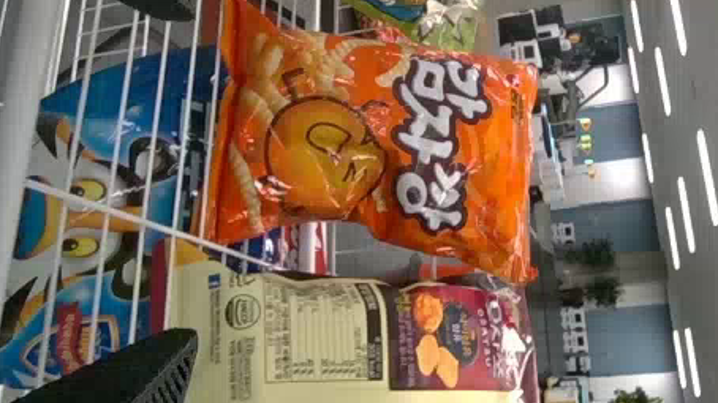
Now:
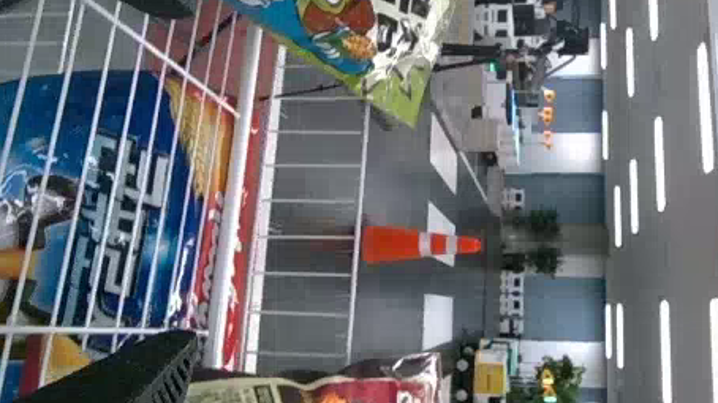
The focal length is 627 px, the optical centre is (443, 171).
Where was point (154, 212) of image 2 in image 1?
hidden
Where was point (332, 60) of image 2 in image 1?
[389, 8]
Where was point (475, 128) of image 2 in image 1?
hidden
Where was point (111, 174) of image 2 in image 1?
[202, 135]
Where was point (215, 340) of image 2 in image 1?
hidden
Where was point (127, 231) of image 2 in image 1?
hidden
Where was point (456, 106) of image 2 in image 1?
hidden
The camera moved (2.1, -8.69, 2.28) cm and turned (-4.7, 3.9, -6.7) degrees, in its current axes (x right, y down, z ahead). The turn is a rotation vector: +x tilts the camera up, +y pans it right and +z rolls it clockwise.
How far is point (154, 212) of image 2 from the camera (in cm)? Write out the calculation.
Same point in image 1: hidden, so can't triangulate
Depth by eye ≈ 41.1 cm
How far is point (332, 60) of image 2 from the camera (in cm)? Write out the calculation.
Same point in image 1: (389, 8)
Lens distortion: small
Without the rotation = (389, 8) rotated by (4.7, -3.9, 6.7) degrees = (367, -58)
Disparity in y = -58 - 60 = -118 px
Pixels from centre = -58 - 171 = -229 px
Depth = (focal length × move down - pixels from centre × move ahead) / disparity = (627 × (-8.69) - (-229) × 2.28) / (-118) = (-5448.63 - (-522.12)) / (-118) = -4926.51 / (-118) = 41.8 cm
